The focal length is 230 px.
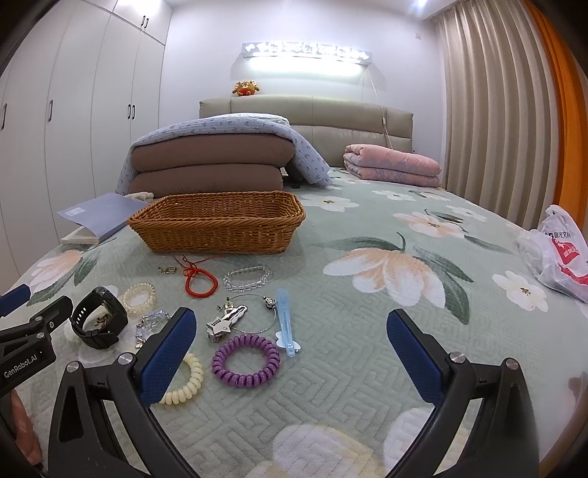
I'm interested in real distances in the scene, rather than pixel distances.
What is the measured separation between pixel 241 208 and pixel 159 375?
0.420 m

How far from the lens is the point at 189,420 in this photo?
0.110 m

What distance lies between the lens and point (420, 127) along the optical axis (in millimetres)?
1796

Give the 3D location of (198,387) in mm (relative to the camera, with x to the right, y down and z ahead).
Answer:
(-71, 107, 134)

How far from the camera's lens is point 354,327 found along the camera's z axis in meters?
0.209

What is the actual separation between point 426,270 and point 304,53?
6.968ft

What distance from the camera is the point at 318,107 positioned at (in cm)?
160.4

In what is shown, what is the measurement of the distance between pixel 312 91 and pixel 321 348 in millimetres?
2116

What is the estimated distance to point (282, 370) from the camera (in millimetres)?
162

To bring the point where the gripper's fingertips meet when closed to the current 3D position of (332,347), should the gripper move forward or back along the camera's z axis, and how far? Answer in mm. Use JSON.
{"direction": "forward", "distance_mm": 56}

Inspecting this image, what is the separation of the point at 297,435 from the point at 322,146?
6.106 feet

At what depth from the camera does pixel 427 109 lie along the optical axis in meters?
1.708

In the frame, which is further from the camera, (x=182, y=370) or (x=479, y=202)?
(x=479, y=202)

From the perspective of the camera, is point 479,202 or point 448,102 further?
point 448,102

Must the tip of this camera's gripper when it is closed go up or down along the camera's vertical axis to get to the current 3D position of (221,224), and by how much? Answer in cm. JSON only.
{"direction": "up", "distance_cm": 6.4}

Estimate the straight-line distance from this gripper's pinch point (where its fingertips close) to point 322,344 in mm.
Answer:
84

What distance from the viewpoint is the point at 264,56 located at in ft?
4.952

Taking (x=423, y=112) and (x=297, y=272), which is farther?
(x=423, y=112)

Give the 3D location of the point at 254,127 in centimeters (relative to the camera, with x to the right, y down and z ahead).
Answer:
(-13.6, -41.5, 71.1)

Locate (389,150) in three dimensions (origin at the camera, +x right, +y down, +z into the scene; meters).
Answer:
(0.610, -0.593, 1.246)

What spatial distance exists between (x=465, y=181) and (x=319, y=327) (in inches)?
84.76

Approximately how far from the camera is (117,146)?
1188mm

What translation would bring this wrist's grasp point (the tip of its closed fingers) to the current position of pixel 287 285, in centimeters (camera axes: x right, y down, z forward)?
(-0.8, 1.3, 14.4)

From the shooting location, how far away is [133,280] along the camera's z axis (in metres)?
0.259

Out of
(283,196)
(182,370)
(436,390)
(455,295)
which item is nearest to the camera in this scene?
(436,390)

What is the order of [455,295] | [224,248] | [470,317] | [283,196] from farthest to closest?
[283,196] → [224,248] → [455,295] → [470,317]

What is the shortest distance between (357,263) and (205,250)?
234 millimetres
